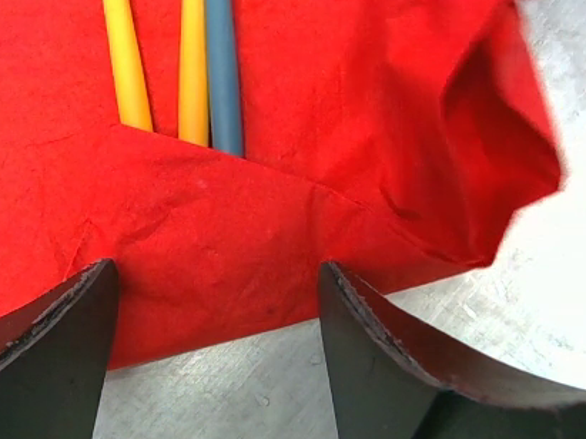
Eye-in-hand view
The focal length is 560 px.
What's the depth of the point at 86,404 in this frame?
11.7 centimetres
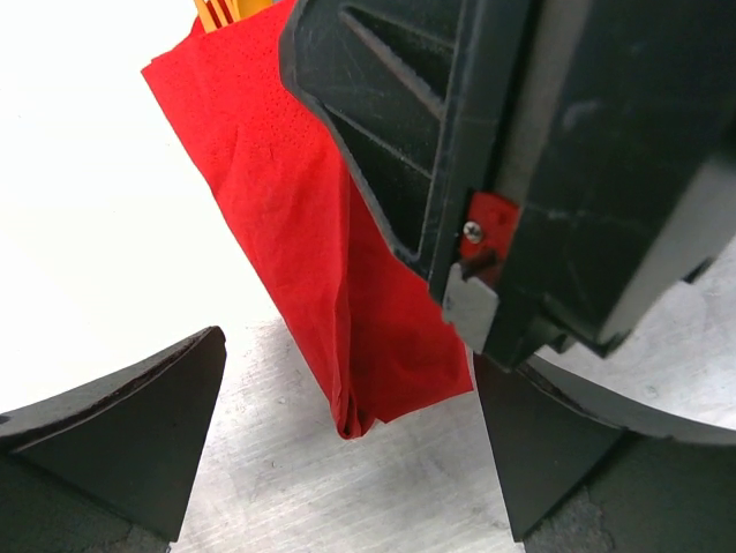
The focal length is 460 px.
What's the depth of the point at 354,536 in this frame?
18.2 centimetres
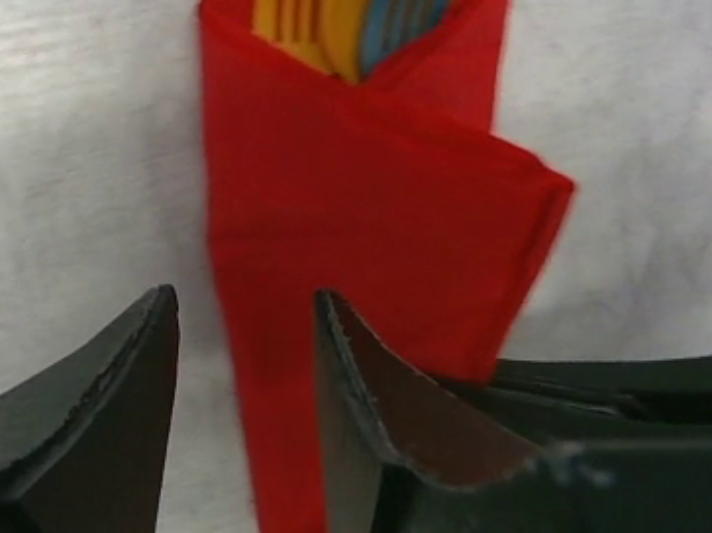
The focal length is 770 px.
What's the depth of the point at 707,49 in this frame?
25.3 centimetres
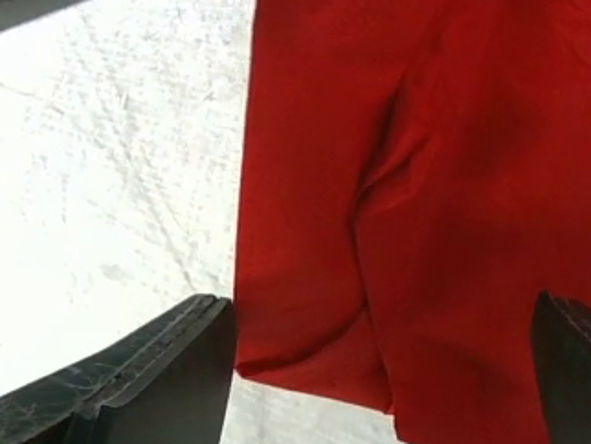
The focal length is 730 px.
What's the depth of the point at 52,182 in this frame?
31.1 centimetres
